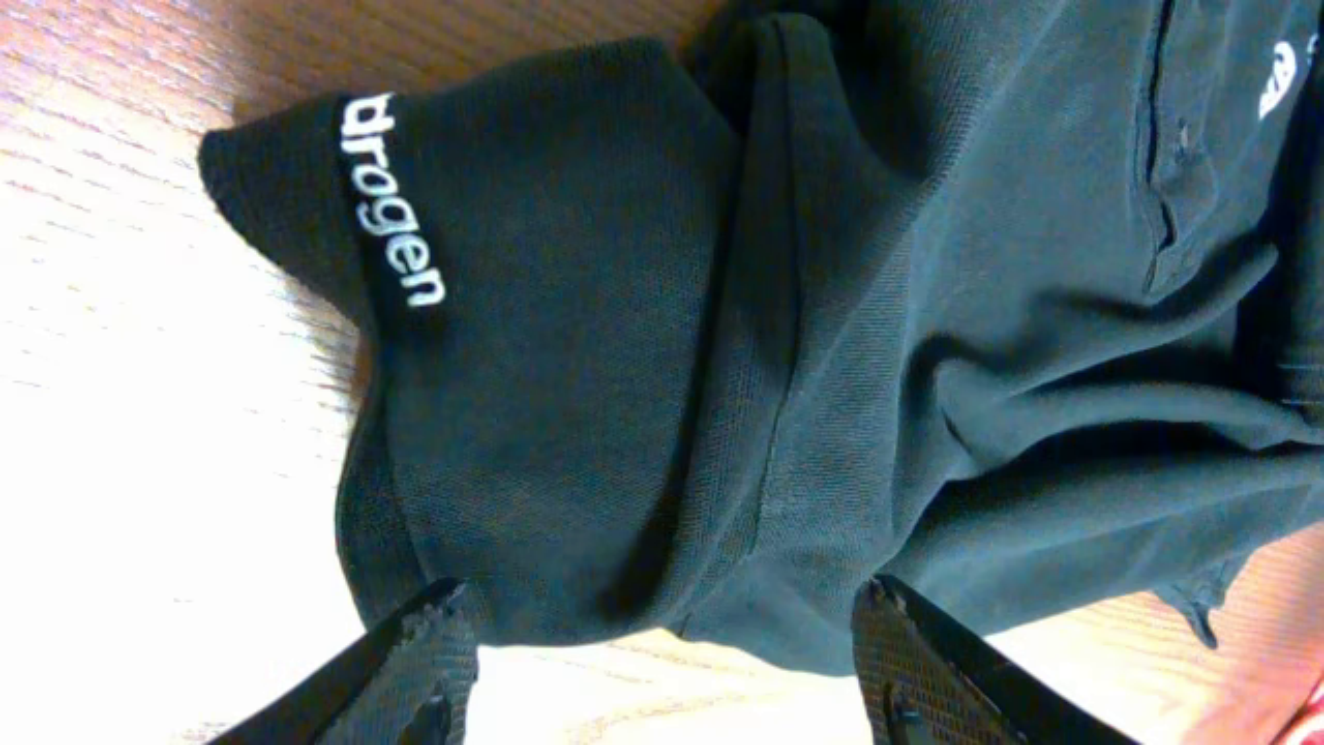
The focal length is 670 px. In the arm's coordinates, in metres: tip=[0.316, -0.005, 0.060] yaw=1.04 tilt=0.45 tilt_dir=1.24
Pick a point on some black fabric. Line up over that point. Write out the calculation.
Black fabric: at (865, 319)
Where the gripper would land: (565, 467)
Offset right in the picture ≈ 0.058 m
Offset up in the picture ≈ 0.028 m
Picture right, in the arm's axes = (cos(yaw), sin(yaw)) = (cos(1.04), sin(1.04)) = (0.506, 0.862)
Picture up, in the arm's axes = (-sin(yaw), cos(yaw)) = (-0.862, 0.506)
Move = offset right × picture right + offset up × picture up = 0.058 × (0.506, 0.862) + 0.028 × (-0.862, 0.506) = (0.005, 0.064) m
Target = tip + move = (0.316, -0.005) + (0.005, 0.064) = (0.321, 0.059) m
Distance to move = √(0.005² + 0.064²) = 0.064 m
Already lined up (within 0.02 m)? 0.064 ≥ 0.02, so no
